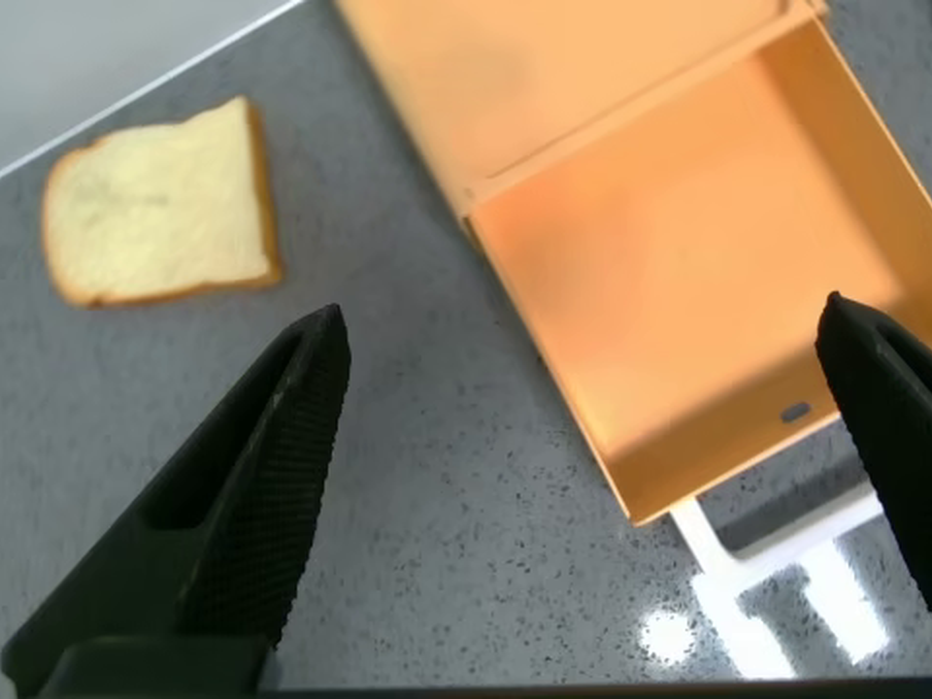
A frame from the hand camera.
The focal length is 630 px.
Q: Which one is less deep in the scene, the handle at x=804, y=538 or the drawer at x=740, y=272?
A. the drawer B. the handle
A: B
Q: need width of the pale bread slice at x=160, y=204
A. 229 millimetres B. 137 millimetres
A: B
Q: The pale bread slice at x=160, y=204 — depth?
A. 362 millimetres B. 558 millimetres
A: A
